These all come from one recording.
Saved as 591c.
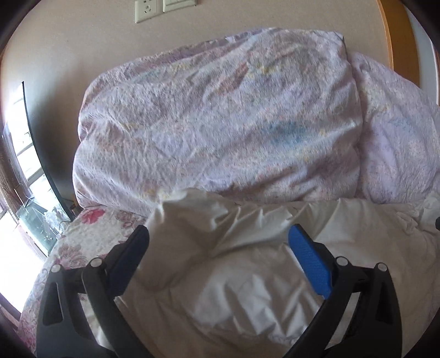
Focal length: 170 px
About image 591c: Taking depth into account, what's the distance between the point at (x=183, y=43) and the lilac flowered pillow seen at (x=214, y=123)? Roughly 9.9 inches in a straight line.
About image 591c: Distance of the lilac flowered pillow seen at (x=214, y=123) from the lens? It's about 9.3 inches away.
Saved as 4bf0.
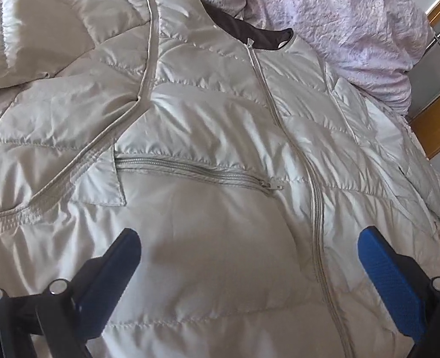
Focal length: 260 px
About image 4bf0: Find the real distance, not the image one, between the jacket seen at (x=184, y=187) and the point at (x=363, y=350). Straight line: 7.4 inches.
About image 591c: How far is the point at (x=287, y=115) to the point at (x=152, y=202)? 9.3 inches or so.
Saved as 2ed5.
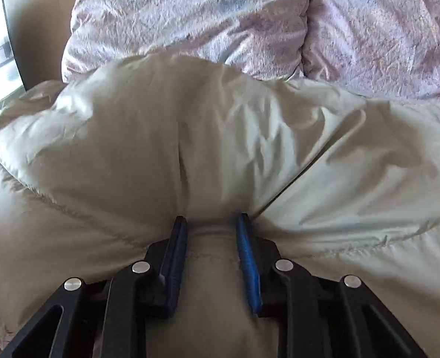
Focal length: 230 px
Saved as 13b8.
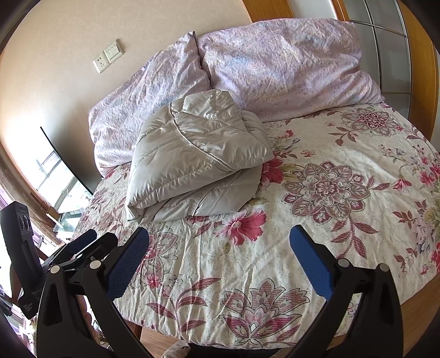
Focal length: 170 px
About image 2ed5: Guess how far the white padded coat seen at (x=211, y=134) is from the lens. The camera is 4.9 inches from the white padded coat seen at (x=211, y=134).
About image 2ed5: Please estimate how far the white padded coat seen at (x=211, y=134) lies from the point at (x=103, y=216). About 3.0 inches, straight-line.
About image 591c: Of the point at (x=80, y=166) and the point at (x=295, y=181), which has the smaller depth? the point at (x=295, y=181)
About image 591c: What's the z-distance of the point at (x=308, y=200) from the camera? 8.0 inches from the camera.
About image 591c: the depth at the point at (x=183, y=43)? Approximately 11.4 inches.
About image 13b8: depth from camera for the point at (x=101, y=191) About 22.0 inches.
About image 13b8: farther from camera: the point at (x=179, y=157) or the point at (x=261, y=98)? The point at (x=261, y=98) lies farther out.
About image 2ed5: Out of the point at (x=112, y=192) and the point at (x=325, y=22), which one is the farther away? The farther one is the point at (x=325, y=22).
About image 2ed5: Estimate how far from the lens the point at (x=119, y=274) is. It's about 2.8 inches away.
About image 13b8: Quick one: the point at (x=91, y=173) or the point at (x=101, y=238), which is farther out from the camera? The point at (x=91, y=173) is further.
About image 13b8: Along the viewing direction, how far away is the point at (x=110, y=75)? The point at (x=110, y=75) sits about 21.7 inches away.
